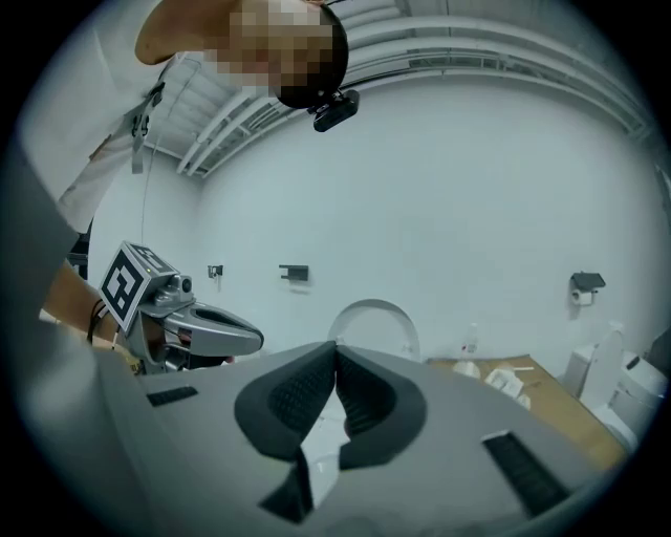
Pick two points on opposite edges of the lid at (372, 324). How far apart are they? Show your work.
Physical span: about 29.8 cm
Opposite edges: (336, 316), (416, 334)
Span in the image = sqrt((416 - 336)^2 + (334 - 316)^2) = 82 px
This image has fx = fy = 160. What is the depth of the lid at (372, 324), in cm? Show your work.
Depth = focal length * physical span / span in the image = 160 * 29.8 / 82 = 58.1 cm
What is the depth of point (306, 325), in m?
0.955
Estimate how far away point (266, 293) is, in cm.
112.5
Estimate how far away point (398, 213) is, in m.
0.756
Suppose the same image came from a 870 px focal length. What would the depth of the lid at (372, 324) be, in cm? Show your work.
Depth = focal length * physical span / span in the image = 870 * 29.8 / 82 = 316.2 cm
